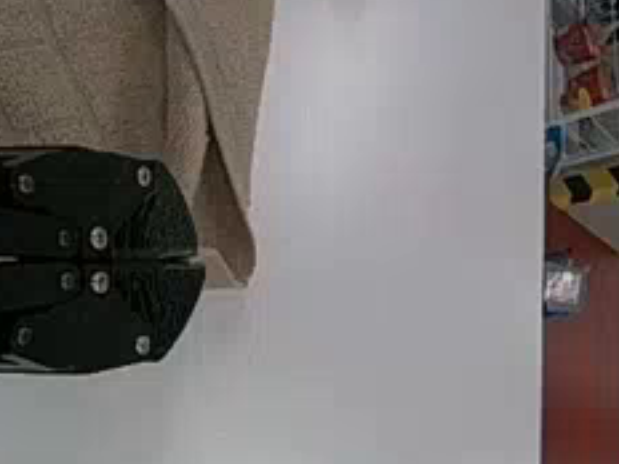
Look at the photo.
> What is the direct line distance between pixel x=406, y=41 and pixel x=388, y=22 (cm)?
2.0cm.
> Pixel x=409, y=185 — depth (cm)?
38.4cm.
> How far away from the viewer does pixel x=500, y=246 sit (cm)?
44.5cm.
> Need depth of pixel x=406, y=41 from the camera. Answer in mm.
408mm.
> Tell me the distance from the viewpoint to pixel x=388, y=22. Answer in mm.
397mm.
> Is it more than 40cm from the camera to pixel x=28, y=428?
No.
